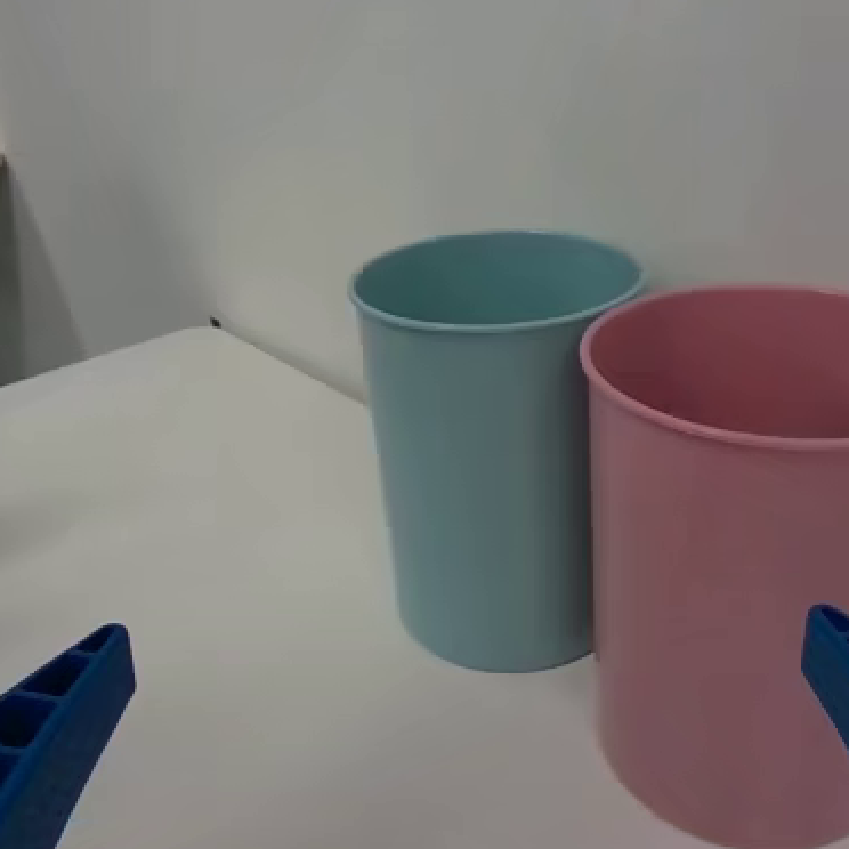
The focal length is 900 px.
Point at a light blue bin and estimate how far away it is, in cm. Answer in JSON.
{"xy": [498, 439], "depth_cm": 45.5}
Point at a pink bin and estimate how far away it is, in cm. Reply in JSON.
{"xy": [779, 553], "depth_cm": 34.0}
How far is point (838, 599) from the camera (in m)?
0.35
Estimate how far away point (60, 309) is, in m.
1.57
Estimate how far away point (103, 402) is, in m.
0.90
